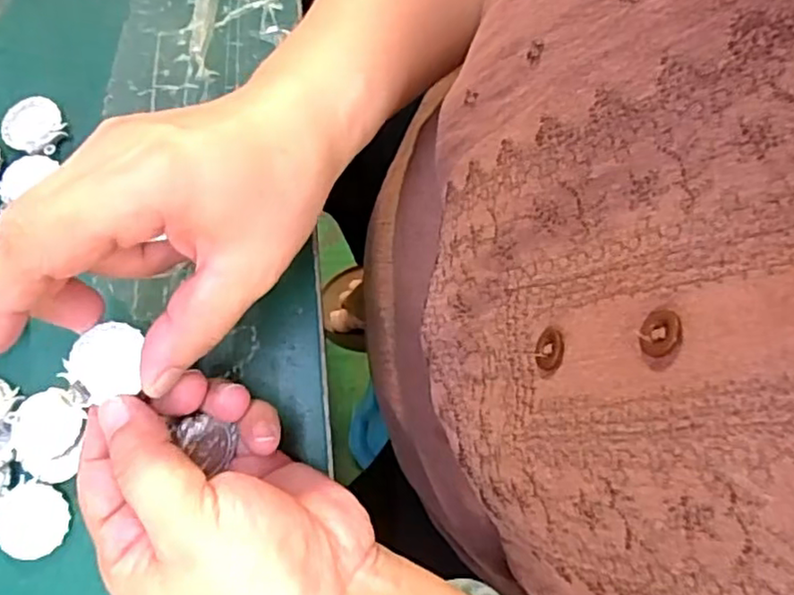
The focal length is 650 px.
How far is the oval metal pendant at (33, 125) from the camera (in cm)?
30.2
